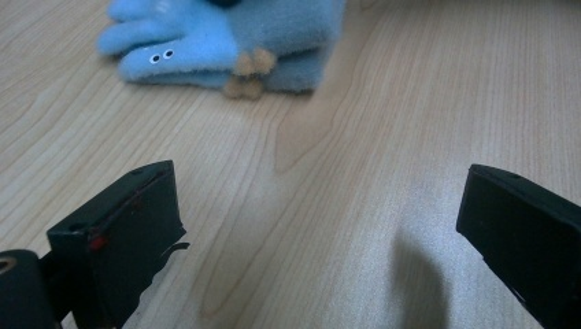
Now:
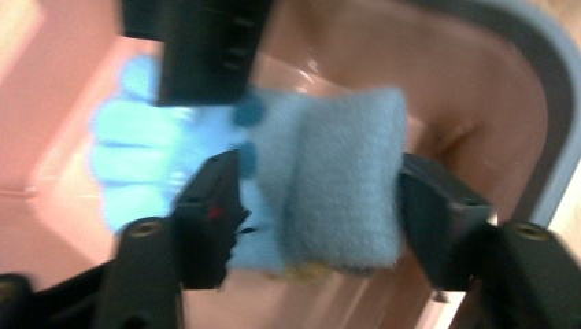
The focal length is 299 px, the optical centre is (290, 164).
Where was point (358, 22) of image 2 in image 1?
out of view
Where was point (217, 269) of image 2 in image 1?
on the gripper
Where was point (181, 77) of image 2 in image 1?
moved
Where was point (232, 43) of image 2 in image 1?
moved
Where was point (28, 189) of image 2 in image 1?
out of view
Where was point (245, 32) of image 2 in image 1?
moved
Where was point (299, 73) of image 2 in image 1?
out of view
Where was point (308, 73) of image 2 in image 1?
out of view
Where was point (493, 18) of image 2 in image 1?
out of view
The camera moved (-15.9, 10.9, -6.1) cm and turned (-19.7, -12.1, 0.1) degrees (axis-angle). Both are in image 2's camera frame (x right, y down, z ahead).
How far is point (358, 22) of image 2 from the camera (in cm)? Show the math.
In image 1: out of view, so can't triangulate
Depth ~ 12.6 cm
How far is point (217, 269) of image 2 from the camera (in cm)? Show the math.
In image 1: it moves with the camera, so can't triangulate
Depth ~ 7.3 cm
